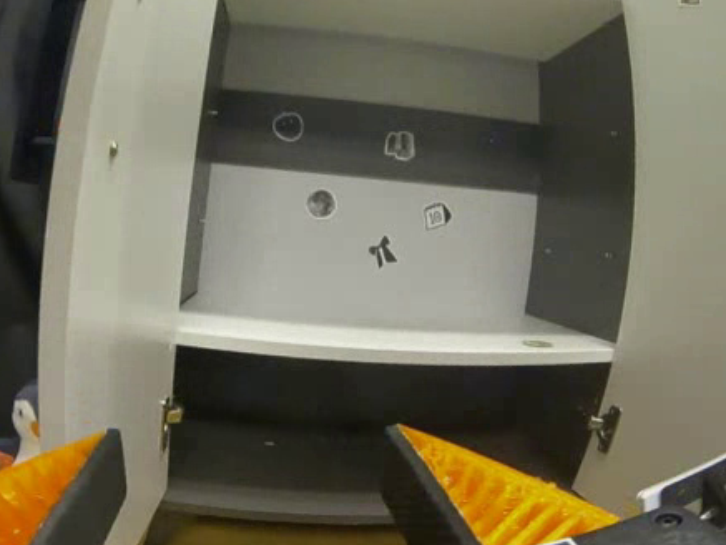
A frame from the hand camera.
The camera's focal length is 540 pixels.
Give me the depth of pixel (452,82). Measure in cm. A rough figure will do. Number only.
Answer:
74
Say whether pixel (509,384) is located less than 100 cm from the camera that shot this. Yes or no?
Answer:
yes
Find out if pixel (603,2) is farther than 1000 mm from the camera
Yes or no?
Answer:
no
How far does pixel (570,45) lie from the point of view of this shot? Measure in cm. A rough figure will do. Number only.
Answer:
65
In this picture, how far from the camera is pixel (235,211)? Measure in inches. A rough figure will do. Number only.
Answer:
28
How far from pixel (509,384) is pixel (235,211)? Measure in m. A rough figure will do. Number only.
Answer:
0.49
